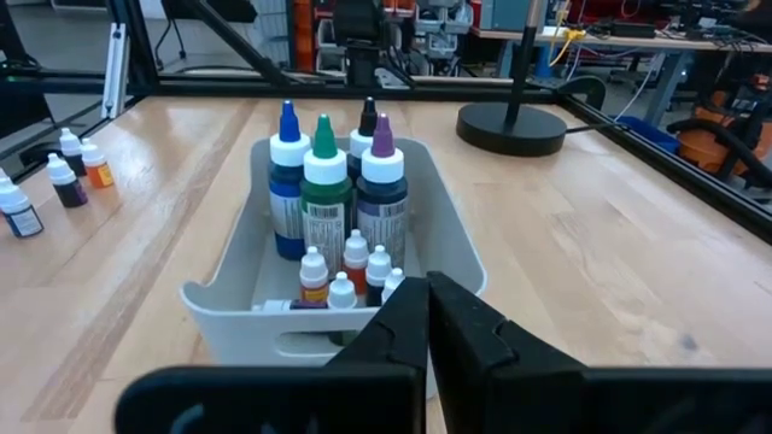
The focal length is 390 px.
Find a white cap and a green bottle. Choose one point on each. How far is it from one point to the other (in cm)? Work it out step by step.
White cap: at (315, 271), depth ~ 24.7 cm
Green bottle: at (326, 185), depth ~ 24.3 cm
Difference in the image plane ~ 5.5 cm
Depth difference = 24.7 - 24.3 = 0.4 cm
Total distance = sqrt(difference in the image plane**2 + depth difference**2) = sqrt(5.5**2 + 0.4**2) = 5.5 cm
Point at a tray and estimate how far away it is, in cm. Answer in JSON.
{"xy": [253, 338], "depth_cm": 16.3}
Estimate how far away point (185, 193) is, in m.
0.389
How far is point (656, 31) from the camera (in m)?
2.451
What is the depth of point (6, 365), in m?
0.220
